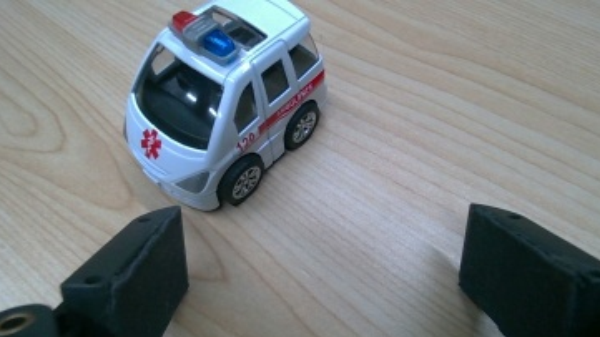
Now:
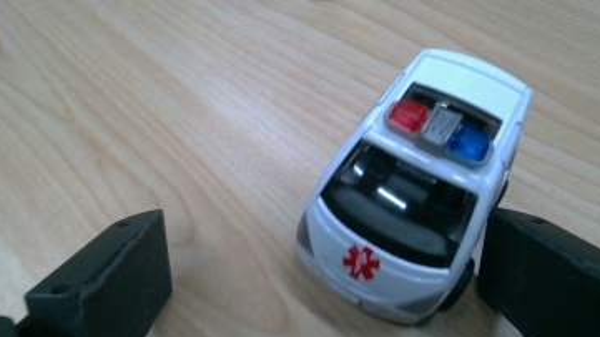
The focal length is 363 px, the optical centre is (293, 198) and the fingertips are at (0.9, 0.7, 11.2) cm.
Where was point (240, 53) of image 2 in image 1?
[125, 9]
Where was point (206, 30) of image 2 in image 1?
out of view
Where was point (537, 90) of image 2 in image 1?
[374, 25]
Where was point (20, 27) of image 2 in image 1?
out of view
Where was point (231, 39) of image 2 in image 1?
out of view
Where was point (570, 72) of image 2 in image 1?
[407, 11]
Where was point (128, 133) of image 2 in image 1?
[17, 73]
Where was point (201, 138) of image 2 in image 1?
[81, 74]
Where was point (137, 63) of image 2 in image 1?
[32, 20]
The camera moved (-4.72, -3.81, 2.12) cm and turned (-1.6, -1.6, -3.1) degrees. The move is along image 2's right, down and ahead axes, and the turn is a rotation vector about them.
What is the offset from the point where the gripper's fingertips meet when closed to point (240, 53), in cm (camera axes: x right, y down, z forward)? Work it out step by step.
Match in image 1: (125, 9)
Lens distortion: small
Corrected for the turn = (125, 9) rotated by (1.6, 1.6, 3.1) degrees = (145, -10)
Shift in x = 145 - 240 = -95 px
Pixels from centre = 145 - 293 = -148 px
Depth = (focal length * move right - pixels from centre * move ahead) / shift = (363 * (-4.72) - (-148) * 2.12) / (-95) = (-1713.36 - (-313.76)) / (-95) = -1399.6 / (-95) = 14.7 cm
Right of the camera = (x - centre x) * depth / focal length = (240 - 293) * 14.7 / 363 = -2.1 cm
Down from the camera = (y - centre y) * depth / focal length = (53 - 198) * 14.7 / 363 = -5.9 cm
From the fingertips = (right, down, depth) - fingertips = (-2.1, -5.9, 14.7) - (0.9, 0.7, 11.2) = (-3.0, -6.6, 3.5) cm
Between the fingers? no
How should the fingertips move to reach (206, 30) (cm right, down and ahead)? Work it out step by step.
Match in image 1: out of view, so can't triangulate
Estimated depth ≈ 15.0 cm
Right of the camera = (x - centre x) * depth / focal length = (206 - 293) * 15.0 / 363 = -3.6 cm
Down from the camera = (y - centre y) * depth / focal length = (30 - 198) * 15.0 / 363 = -6.9 cm
From the fingertips = (right, down, depth) - fingertips = (-3.6, -6.9, 15.0) - (0.9, 0.7, 11.2) = (-4.5, -7.6, 3.8) cm
Between the fingers? no
